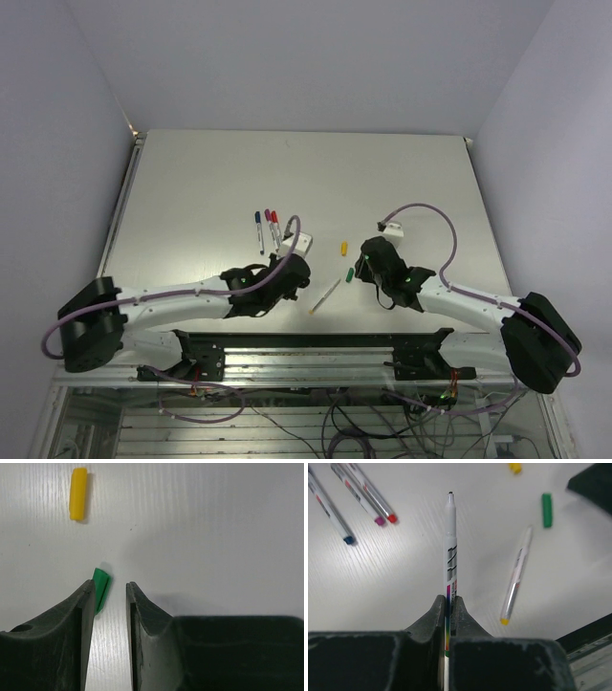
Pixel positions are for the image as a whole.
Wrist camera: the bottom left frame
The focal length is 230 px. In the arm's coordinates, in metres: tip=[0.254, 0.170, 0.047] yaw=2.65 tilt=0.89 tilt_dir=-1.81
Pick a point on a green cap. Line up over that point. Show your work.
Green cap: at (101, 586)
Going straight down, the gripper lands at: (129, 577)
Error right in the picture ≈ -0.020 m
Error up in the picture ≈ -0.007 m
Picture right, in the arm's axes = (cos(yaw), sin(yaw)) = (cos(2.65), sin(2.65)) = (-0.882, 0.472)
Picture up, in the arm's axes = (-sin(yaw), cos(yaw)) = (-0.472, -0.882)
Move = error right × picture right + error up × picture up = -0.020 × (-0.882, 0.472) + (-0.007) × (-0.472, -0.882) = (0.021, -0.003) m
New position = tip + move = (0.254, 0.170) + (0.021, -0.003) = (0.275, 0.167) m
Length of the move = √(0.021² + (-0.003)²) = 0.021 m
Lined up before the move (within 0.02 m)? 0.021 ≥ 0.02, so no
